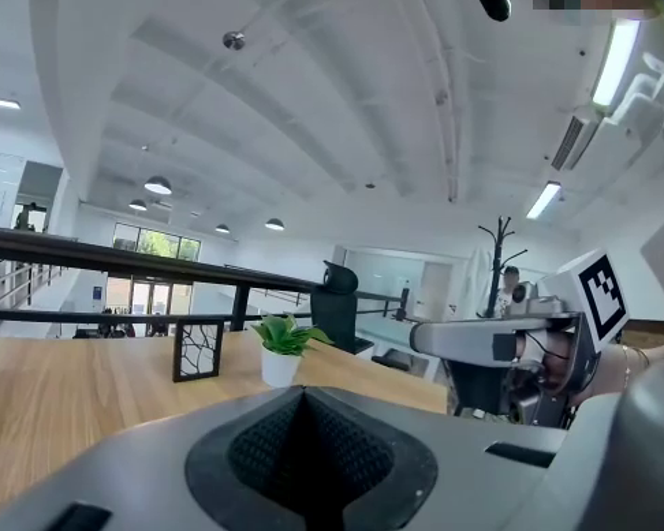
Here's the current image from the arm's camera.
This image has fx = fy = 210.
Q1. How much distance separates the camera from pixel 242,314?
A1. About 0.92 m

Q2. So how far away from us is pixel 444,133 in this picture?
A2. About 2.53 m

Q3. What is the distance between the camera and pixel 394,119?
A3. About 2.87 m

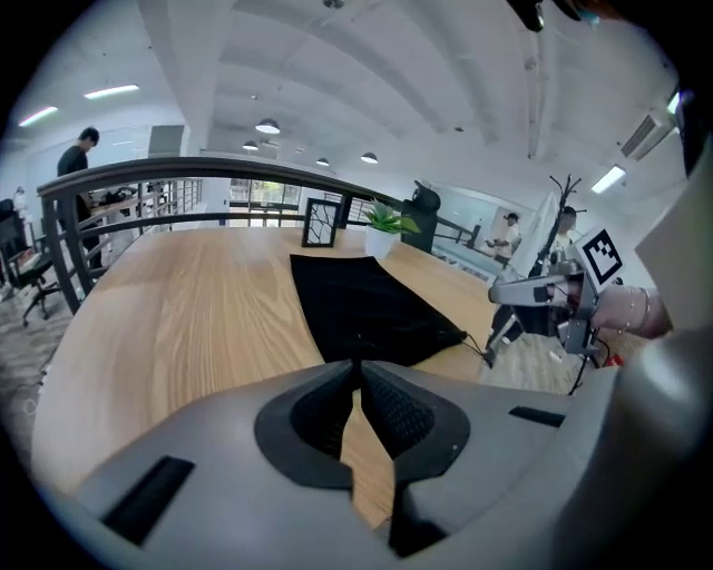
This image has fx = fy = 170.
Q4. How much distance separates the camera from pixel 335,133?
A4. About 4.61 m

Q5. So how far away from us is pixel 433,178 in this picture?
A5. About 4.35 m

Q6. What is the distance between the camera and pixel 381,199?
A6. About 1.12 m

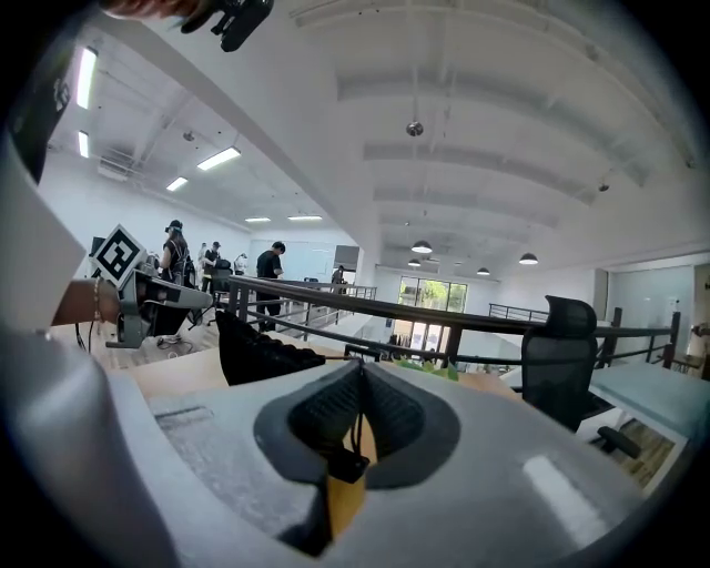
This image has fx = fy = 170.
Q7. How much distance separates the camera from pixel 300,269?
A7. About 5.42 m

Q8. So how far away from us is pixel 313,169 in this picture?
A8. About 1.74 m

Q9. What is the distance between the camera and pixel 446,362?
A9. About 0.74 m

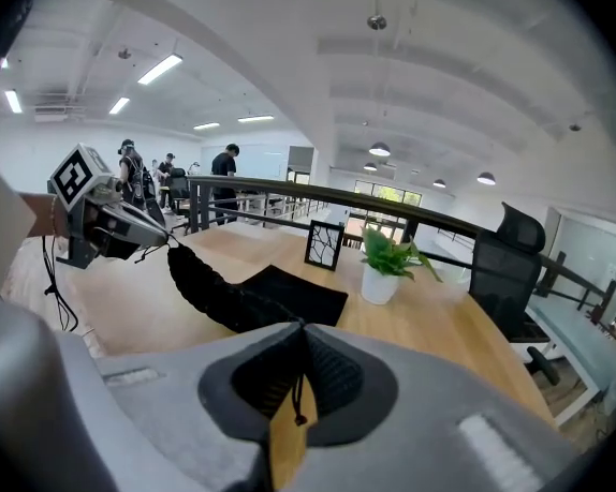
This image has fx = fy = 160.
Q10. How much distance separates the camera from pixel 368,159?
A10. About 5.66 m

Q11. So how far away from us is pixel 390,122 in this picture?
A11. About 3.63 m

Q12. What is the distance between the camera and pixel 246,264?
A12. About 0.48 m

